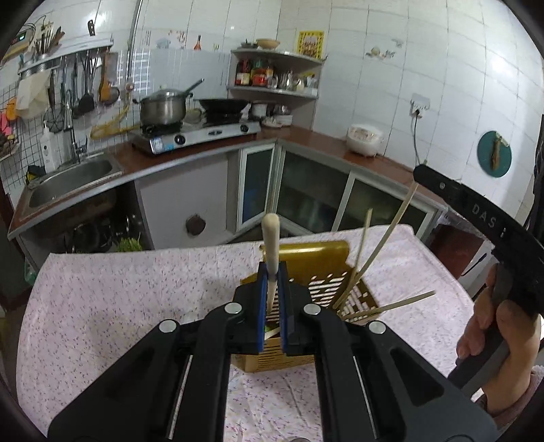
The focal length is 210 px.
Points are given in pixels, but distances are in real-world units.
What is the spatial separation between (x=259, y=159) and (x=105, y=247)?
1.119 meters

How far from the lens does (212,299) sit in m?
0.322

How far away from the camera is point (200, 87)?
1.271 m

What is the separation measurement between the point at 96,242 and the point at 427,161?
86.78 inches

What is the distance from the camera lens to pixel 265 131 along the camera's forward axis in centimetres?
142.8

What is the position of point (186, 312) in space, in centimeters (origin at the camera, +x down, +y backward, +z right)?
(15.2, -29.1, -13.6)

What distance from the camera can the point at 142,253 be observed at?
38.4cm

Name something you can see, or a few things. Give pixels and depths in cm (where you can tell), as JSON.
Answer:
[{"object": "yellow slotted utensil holder", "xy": [326, 269], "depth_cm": 24.4}, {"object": "sink", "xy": [68, 177]}, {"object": "thin chopstick", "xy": [379, 246]}, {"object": "tabletop", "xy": [119, 306], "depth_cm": 26.4}, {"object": "pale wooden chopstick", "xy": [271, 238]}, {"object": "rice cooker", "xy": [366, 139], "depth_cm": 115.4}]

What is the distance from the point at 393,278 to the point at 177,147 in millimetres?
945

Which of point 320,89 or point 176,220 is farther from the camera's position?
point 320,89

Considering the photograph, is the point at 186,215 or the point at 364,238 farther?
the point at 186,215

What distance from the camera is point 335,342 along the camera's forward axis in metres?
0.055

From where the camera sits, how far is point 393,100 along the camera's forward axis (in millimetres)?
1199

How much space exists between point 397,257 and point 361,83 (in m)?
1.459

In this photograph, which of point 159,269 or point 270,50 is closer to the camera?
point 159,269

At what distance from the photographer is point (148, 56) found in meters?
0.819

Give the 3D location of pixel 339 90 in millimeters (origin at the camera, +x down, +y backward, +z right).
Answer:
(-1024, -1427, 547)

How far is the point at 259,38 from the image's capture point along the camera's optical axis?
1.371 m
